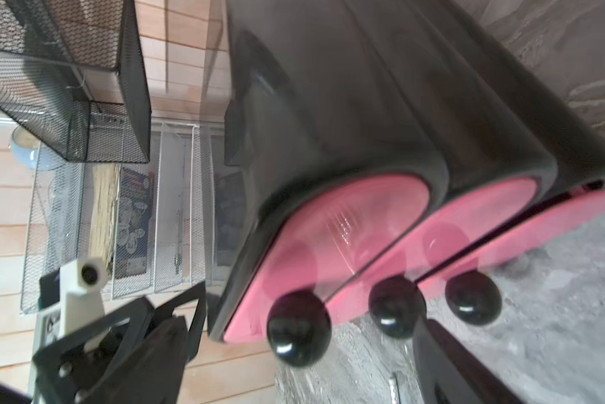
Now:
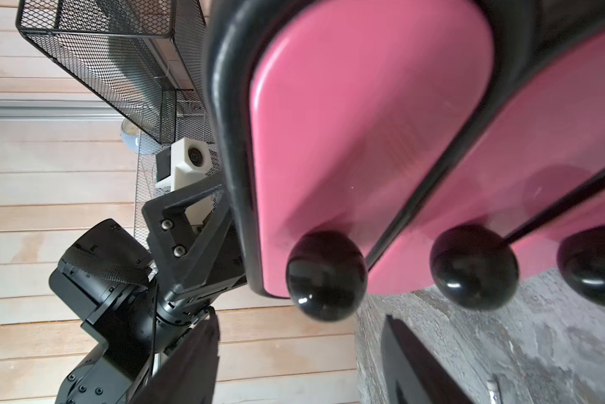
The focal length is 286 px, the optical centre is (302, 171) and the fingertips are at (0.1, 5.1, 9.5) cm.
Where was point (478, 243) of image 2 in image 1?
[401, 292]
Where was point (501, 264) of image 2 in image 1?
[416, 304]
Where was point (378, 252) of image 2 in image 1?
[331, 298]
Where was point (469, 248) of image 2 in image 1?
[392, 296]
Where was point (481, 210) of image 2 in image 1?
[402, 267]
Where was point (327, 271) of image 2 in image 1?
[304, 324]
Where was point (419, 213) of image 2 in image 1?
[364, 272]
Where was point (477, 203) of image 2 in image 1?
[401, 263]
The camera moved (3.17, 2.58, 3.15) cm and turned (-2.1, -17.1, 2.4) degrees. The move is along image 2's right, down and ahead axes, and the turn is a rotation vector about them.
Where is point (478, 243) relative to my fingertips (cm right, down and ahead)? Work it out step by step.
Same point in image 1: (401, 292)
Lens distortion: small, but non-square pixels can throw off triangulation
Depth by eye ≈ 9.8 cm
Right of the camera ≈ 6.0 cm
Down from the camera ≈ 2.3 cm
Offset = (right, down, depth) - fingertips = (6.0, 2.3, 9.8) - (0.1, 5.1, 9.5) = (5.9, -2.8, 0.3) cm
Between the fingers? no
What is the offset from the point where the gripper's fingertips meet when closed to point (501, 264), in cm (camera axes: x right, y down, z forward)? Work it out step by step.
Same point in image 1: (416, 304)
Lens distortion: small, but non-square pixels can throw off triangulation
Depth by eye ≈ 9.5 cm
Right of the camera ≈ 6.6 cm
Down from the camera ≈ 2.9 cm
Offset = (right, down, depth) - fingertips = (6.6, 2.9, 9.5) - (0.1, 5.1, 9.5) = (6.5, -2.2, 0.0) cm
Between the fingers? no
